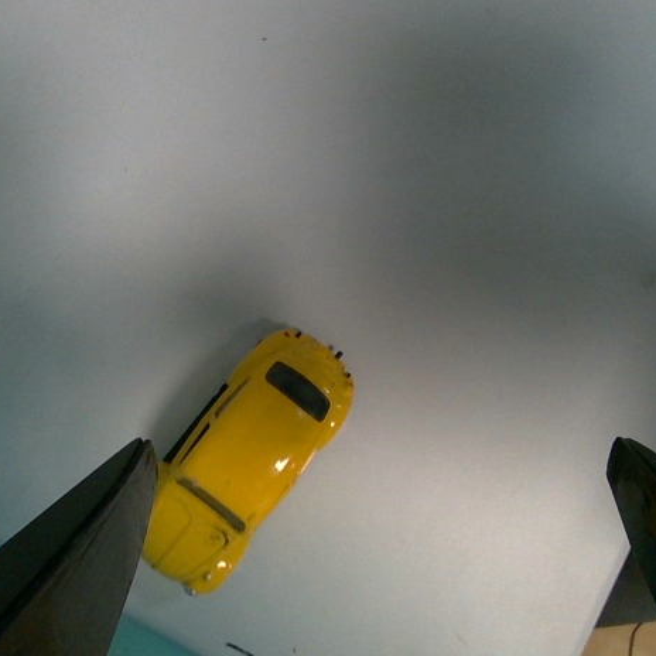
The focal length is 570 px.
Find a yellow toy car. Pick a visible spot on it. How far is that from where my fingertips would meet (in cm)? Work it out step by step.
Where the fingertips would meet: at (372, 443), depth ≈ 10.2 cm
Yellow toy car: at (246, 460), depth ≈ 18.6 cm
Forward = object depth − fingertip depth = 18.6 − 10.2 = 8.4 cm
Right of the fingertips ≈ -3.4 cm
Down from the fingertips ≈ 2.3 cm
Distance = √(forward² + right² + down²) = √(8.4² + (-3.4)² + 2.3²) = 9.3 cm
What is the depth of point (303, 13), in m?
0.236
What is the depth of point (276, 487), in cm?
18.8
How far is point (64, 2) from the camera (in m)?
0.228
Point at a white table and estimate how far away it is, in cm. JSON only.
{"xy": [437, 190], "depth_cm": 23.5}
